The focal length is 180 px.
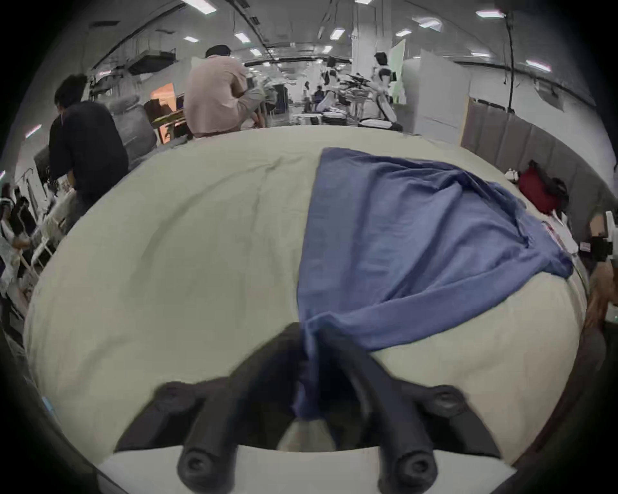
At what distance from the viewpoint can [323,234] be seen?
186 millimetres

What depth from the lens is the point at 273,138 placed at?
53.5 centimetres

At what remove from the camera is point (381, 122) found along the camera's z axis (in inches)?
89.30

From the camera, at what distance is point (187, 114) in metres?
0.823

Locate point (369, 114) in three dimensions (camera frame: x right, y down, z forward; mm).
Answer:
(1089, -2422, 2640)

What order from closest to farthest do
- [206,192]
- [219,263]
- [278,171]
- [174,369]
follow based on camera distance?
1. [174,369]
2. [219,263]
3. [206,192]
4. [278,171]

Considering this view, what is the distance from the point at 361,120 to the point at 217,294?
10.440ft

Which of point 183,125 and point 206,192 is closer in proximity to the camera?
point 206,192

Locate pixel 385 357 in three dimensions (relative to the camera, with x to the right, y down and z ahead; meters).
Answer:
(0.053, 0.078, 0.108)

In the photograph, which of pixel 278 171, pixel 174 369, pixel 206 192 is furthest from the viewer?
pixel 278 171

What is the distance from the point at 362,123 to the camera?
7.701 ft

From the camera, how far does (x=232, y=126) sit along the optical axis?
3.284 feet

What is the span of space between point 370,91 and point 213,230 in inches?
127.77

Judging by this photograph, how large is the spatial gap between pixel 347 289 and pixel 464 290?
113mm

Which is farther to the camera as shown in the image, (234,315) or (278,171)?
(278,171)

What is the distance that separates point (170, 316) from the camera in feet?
0.387

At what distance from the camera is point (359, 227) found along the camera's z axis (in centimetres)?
19.2

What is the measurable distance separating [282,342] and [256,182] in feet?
0.843

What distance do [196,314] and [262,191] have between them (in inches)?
7.46

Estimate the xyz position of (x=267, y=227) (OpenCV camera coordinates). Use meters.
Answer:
(-0.046, -0.022, 0.196)

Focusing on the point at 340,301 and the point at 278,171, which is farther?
the point at 278,171

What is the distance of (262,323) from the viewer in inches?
4.79

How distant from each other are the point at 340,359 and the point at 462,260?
6.58 inches
